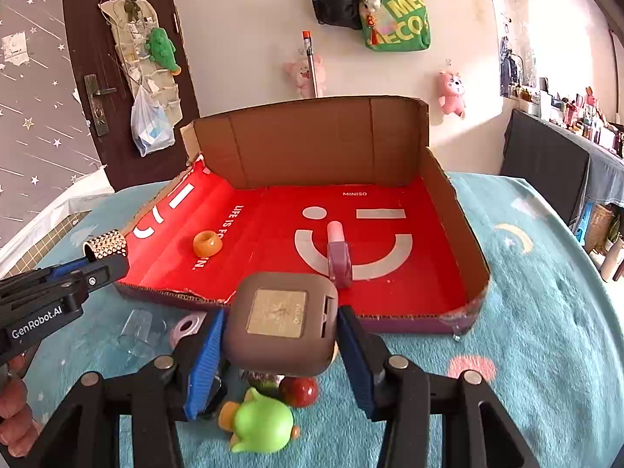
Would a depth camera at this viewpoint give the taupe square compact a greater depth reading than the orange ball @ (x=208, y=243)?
No.
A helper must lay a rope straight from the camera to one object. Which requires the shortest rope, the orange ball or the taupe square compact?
The taupe square compact.
